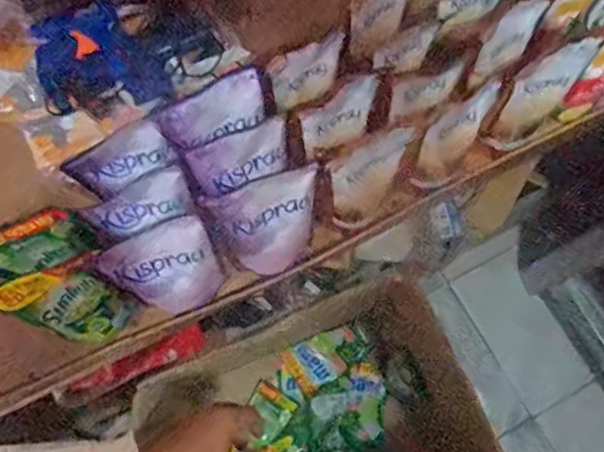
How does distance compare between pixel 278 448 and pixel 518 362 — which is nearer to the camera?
pixel 278 448

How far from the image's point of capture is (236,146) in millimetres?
512

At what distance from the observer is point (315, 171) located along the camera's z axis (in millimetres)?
510

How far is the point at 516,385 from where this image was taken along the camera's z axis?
1.354 meters

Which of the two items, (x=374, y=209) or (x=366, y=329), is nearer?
(x=374, y=209)

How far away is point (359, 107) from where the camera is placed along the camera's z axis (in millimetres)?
568

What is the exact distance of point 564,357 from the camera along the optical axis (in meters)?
1.324

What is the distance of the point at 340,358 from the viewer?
2.905 feet

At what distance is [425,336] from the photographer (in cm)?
88.6

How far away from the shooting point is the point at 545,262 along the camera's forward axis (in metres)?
1.337

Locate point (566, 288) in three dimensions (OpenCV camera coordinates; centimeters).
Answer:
(67.7, 16.1, 134.2)

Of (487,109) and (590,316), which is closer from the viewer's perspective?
(487,109)

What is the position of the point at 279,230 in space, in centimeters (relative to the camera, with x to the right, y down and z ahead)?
(-2.3, 0.5, 55.9)

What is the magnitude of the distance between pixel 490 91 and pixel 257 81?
24.0cm

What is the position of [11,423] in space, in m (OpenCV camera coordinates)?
(-0.529, 0.360, 0.967)

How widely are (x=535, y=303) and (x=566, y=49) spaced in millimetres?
988

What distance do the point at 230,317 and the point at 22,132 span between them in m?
0.554

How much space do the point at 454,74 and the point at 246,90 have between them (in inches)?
8.90

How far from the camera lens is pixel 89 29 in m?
0.690

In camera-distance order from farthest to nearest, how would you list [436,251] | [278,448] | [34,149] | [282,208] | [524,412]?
1. [524,412]
2. [436,251]
3. [278,448]
4. [34,149]
5. [282,208]

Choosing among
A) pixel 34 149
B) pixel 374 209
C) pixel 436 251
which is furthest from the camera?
pixel 436 251

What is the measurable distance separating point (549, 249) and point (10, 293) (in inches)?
48.08

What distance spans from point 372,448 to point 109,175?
1.905 ft
